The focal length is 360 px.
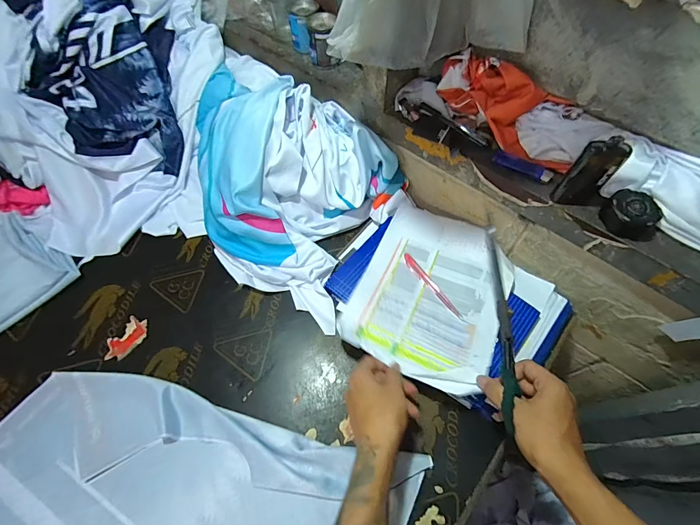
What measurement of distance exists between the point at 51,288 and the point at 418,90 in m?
0.67

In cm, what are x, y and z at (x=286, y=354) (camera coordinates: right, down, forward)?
(-9.7, 14.1, 54.8)

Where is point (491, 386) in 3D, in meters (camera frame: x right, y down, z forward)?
(0.174, 0.152, 0.438)

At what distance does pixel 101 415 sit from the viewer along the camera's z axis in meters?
0.50

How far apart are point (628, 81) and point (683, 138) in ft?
0.30

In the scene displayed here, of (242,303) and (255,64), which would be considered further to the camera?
(255,64)

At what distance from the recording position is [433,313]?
0.54 metres

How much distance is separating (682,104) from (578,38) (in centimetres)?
13.0

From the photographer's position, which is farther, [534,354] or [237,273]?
[237,273]

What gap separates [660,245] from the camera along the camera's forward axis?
1.429ft

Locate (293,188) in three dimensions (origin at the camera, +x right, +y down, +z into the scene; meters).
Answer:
(-0.093, -0.124, 0.593)

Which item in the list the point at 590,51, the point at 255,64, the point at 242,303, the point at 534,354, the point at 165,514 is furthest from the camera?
the point at 255,64

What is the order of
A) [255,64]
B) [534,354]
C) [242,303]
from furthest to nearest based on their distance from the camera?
[255,64], [242,303], [534,354]

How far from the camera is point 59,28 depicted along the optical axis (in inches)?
23.26

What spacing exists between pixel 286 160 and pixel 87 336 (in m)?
0.42

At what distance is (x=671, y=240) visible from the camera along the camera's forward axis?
1.427ft

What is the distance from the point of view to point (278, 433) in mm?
484

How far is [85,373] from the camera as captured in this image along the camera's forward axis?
525 mm

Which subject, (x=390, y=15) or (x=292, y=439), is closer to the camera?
(x=390, y=15)

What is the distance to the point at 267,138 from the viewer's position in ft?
1.85

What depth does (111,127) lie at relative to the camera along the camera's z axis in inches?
25.23

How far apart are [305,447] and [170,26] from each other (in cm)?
74.7

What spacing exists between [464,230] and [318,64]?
1.213 feet
